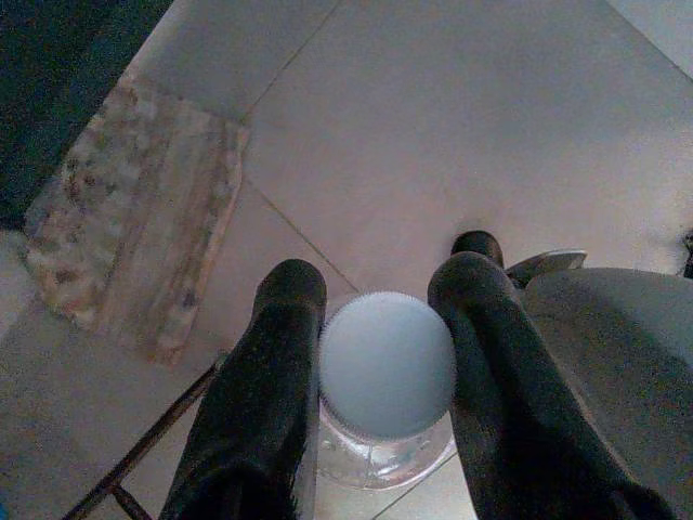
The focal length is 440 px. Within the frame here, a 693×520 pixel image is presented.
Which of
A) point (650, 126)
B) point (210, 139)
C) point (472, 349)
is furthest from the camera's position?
point (210, 139)

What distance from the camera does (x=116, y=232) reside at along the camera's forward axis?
0.682m

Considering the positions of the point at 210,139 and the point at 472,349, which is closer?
the point at 472,349

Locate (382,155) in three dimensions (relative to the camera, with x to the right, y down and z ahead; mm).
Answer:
(38, -139, 595)

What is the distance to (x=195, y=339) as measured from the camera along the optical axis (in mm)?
693

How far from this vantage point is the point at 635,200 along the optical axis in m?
0.541

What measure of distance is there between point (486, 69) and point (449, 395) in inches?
22.26

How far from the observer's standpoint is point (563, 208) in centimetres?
55.6

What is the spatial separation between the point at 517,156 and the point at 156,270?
546 mm

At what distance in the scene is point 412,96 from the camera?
1.896 ft

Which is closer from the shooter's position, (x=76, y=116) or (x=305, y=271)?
(x=305, y=271)

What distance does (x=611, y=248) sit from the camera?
0.553 meters

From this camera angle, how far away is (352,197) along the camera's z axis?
0.610 m

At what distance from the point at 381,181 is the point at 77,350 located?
602mm

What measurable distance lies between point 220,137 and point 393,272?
31.2cm

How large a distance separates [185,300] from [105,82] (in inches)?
13.31

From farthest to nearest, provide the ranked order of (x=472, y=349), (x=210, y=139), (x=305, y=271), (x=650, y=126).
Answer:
(x=210, y=139) > (x=650, y=126) > (x=305, y=271) > (x=472, y=349)

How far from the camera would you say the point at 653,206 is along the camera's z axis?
21.16 inches

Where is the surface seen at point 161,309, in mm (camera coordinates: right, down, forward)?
(-301, 79, 684)

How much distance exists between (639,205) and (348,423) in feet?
1.931

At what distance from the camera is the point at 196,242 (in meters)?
0.658

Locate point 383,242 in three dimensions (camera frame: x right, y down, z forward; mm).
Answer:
(40, -23, 608)

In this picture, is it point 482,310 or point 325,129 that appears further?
point 325,129
